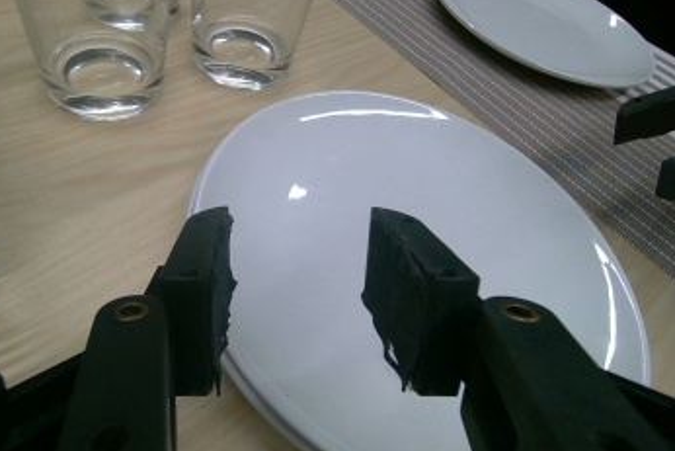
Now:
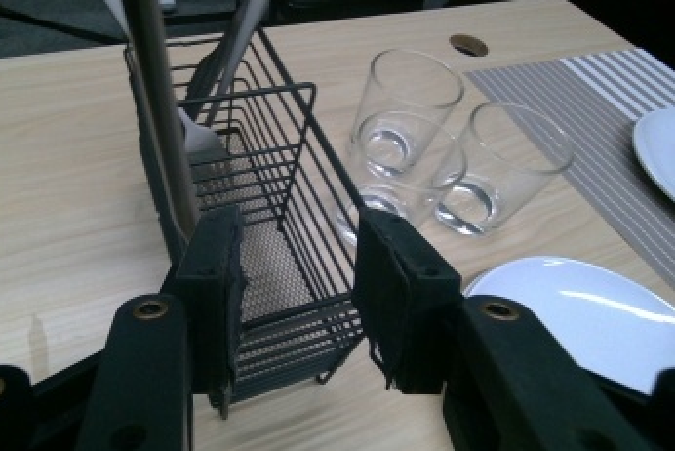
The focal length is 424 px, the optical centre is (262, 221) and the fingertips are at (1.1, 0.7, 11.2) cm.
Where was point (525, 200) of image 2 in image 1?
[299, 26]
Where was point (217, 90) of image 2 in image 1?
out of view
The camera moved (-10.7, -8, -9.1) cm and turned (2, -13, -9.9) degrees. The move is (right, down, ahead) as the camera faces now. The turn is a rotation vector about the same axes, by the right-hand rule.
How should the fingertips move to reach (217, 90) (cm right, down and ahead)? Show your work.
Same point in image 1: out of view, so can't triangulate
Depth ≈ 26.9 cm
Right of the camera = (x - centre x) · depth / focal length = (217 - 262) · 26.9 / 424 = -2.9 cm
Down from the camera = (y - centre y) · depth / focal length = (90 - 221) · 26.9 / 424 = -8.3 cm
From the fingertips = (right, down, depth) - fingertips = (-2.9, -8.3, 26.9) - (1.1, 0.7, 11.2) = (-4.0, -9.0, 15.7) cm
Between the fingers? no
